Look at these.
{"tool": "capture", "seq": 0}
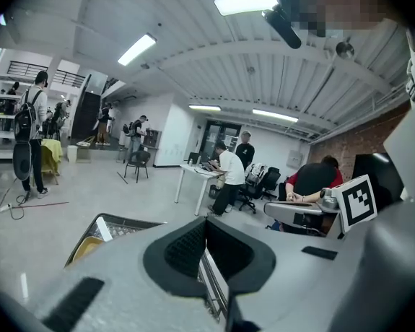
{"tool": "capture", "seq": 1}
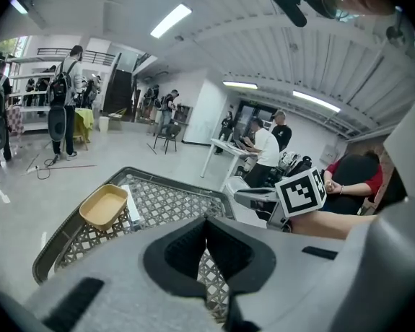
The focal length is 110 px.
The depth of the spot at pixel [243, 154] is 1.57 meters.
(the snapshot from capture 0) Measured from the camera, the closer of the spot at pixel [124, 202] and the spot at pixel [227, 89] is the spot at pixel [124, 202].
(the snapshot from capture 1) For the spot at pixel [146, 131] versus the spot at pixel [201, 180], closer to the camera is the spot at pixel [201, 180].
